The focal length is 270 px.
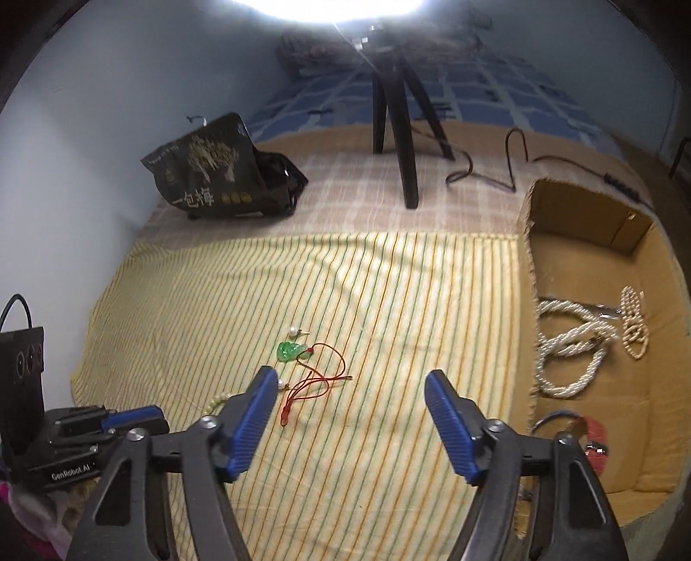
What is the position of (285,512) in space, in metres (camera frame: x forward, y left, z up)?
(0.157, 0.049, -0.169)

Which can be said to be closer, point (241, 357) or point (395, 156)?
point (241, 357)

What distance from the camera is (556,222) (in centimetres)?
19.1

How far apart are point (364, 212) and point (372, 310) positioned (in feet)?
0.400

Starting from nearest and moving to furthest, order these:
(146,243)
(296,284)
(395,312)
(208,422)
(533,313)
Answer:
(208,422), (533,313), (395,312), (296,284), (146,243)

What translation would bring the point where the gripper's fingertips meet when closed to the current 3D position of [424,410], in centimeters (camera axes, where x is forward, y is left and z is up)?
(4.4, -5.4, -4.3)

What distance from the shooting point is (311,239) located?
272mm

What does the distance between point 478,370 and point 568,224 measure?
173 mm

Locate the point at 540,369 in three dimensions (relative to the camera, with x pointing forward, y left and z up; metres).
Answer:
(0.152, -0.141, -0.051)

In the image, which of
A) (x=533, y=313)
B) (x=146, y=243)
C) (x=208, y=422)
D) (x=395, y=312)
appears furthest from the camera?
(x=146, y=243)

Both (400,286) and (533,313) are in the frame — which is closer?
(533,313)

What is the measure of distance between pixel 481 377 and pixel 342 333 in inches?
4.61

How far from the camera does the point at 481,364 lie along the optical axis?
6.97 inches

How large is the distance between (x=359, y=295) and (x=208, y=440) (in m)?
0.181

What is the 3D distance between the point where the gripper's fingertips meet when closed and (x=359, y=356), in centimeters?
7.9

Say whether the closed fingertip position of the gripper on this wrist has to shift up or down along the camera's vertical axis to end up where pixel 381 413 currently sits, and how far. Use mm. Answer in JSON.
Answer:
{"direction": "down", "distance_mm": 47}

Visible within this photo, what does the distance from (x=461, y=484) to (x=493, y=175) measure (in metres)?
0.325

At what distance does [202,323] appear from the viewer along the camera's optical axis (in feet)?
0.873

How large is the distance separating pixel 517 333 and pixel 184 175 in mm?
433

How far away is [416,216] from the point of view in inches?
10.32

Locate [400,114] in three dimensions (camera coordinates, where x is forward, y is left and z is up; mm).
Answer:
(214, -52, 186)

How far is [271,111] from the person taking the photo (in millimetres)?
636

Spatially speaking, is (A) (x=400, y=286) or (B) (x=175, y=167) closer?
(A) (x=400, y=286)

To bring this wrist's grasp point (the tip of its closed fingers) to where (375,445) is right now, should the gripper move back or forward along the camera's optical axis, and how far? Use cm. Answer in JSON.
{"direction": "forward", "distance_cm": 4.2}

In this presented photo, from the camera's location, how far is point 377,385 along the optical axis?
7.57 inches

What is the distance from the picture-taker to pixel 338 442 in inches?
7.01

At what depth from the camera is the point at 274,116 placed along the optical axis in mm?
586
